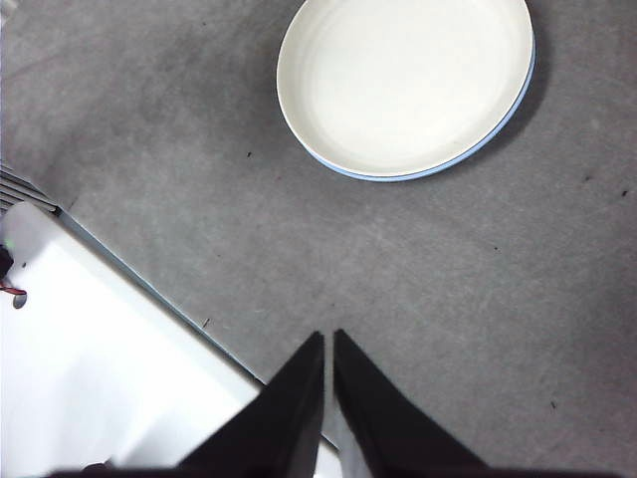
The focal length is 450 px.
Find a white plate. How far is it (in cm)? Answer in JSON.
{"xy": [403, 86], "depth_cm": 37.8}
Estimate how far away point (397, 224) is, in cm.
35.1
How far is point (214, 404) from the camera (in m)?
0.358
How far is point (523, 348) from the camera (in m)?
0.297
